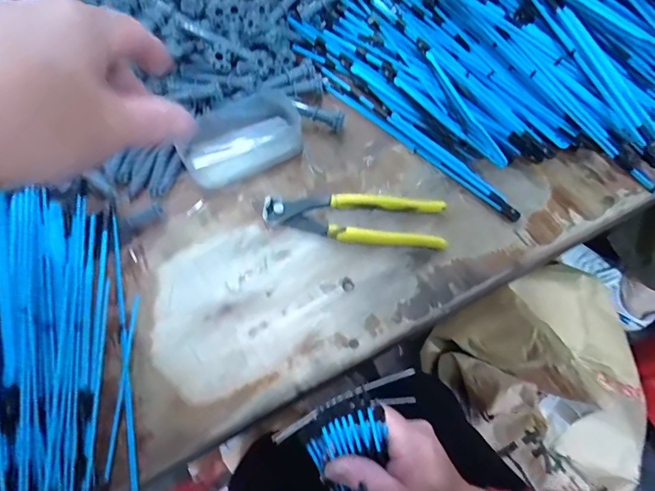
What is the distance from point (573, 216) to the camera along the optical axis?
38.3 cm

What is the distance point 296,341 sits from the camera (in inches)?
13.36

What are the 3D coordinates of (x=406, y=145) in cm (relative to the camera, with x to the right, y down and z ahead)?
(8.2, -10.3, 42.9)

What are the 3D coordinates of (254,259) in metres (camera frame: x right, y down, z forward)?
(-0.066, 0.013, 0.376)

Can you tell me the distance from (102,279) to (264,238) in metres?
0.138

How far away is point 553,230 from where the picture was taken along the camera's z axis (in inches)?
14.88

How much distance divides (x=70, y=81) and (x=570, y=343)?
2.741 ft

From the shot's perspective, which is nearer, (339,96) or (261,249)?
(261,249)

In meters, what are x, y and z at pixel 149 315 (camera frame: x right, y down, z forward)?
(-0.149, 0.059, 0.350)

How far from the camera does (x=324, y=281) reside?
365 mm

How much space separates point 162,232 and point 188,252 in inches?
1.39

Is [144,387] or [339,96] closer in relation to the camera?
[144,387]

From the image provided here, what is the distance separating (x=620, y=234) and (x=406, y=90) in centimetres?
65.8

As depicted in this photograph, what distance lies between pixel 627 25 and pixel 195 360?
459mm

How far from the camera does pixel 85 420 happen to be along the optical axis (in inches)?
11.48

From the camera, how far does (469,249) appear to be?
0.378 m

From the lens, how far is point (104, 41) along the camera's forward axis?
167 millimetres

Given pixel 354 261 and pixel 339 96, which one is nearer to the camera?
pixel 354 261

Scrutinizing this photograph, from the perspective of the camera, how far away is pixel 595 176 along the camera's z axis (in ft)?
1.322

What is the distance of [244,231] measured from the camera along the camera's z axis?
38.9 centimetres

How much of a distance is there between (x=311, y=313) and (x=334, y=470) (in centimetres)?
11.9

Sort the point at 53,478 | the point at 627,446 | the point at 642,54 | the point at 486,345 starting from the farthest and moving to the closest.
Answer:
the point at 627,446, the point at 486,345, the point at 642,54, the point at 53,478

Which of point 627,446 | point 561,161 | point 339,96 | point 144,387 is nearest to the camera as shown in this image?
point 144,387
